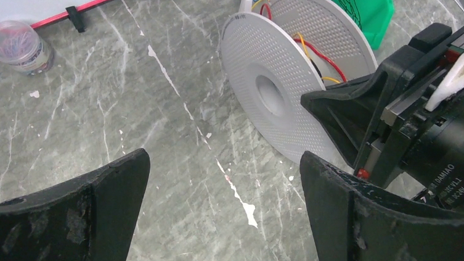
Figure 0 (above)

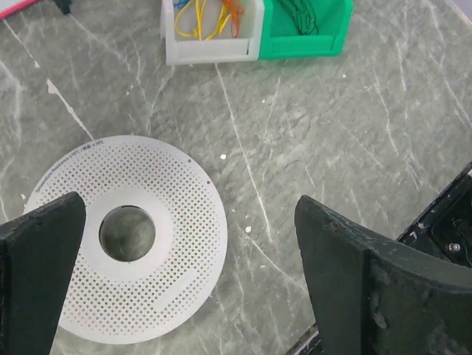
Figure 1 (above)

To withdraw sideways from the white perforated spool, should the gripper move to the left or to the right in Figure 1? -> Right
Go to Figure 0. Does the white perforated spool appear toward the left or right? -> Right
